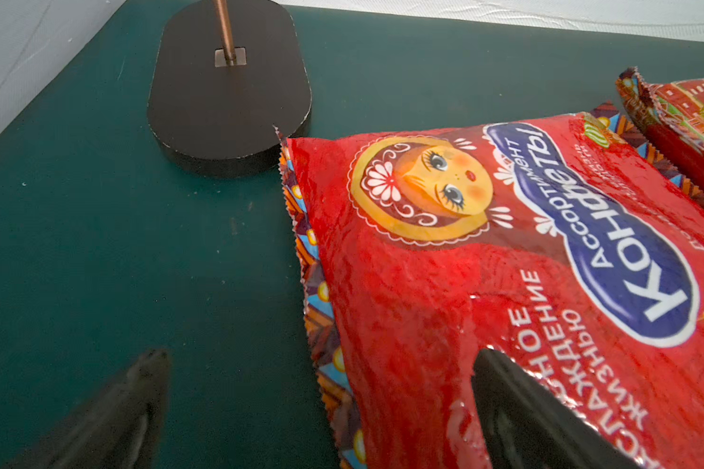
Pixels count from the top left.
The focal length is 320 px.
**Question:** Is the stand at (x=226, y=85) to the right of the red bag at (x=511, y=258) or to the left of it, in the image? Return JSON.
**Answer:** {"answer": "left"}

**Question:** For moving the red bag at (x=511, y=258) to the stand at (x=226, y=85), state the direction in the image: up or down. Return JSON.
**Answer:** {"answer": "up"}

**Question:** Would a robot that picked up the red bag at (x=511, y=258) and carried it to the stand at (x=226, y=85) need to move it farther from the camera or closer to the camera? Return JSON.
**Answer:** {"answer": "farther"}

